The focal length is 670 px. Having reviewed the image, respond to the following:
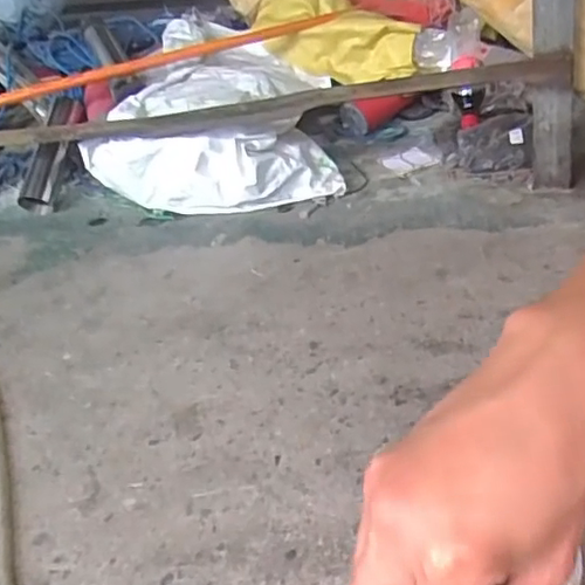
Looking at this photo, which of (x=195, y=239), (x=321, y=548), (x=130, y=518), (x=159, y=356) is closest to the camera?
(x=321, y=548)

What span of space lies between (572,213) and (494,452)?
82.5 centimetres

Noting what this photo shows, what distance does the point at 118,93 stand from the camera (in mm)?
1349

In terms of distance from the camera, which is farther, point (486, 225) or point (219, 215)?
point (219, 215)

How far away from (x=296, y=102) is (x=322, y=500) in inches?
24.39

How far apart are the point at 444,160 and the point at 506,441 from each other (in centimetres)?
99.9

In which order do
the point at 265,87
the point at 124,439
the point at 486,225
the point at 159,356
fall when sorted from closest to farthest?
the point at 124,439, the point at 159,356, the point at 486,225, the point at 265,87

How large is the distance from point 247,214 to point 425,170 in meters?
0.327

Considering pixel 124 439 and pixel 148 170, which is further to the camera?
pixel 148 170

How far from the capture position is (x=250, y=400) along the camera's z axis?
2.514 ft

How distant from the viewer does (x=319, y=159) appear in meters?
1.174

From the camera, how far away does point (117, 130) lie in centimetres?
115.9

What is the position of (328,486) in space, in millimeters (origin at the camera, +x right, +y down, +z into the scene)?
(35, 183, 648)

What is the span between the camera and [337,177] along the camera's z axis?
3.835ft

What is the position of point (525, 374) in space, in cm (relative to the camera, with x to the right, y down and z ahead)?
(9.0, 3.2, 25.3)

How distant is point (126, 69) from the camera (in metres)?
1.307

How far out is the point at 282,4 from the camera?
1.444 m

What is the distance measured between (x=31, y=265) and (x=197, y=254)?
0.970 ft

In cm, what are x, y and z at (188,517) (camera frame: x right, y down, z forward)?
(-9.6, 21.1, 65.6)

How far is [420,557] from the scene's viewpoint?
0.233 meters

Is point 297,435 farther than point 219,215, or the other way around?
point 219,215

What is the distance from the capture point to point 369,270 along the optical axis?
36.50 inches

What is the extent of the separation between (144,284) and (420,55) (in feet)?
2.414
